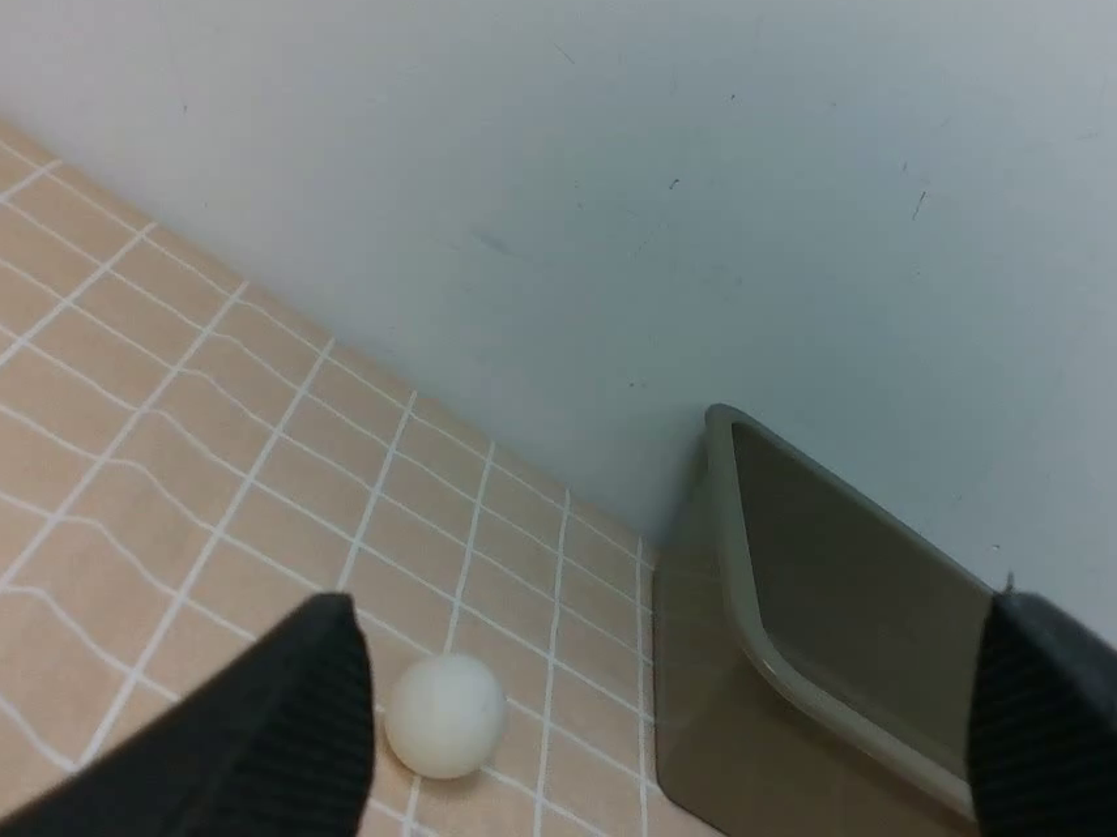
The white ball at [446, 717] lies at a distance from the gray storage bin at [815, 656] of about 325 mm.
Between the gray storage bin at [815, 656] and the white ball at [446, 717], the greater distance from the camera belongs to the gray storage bin.
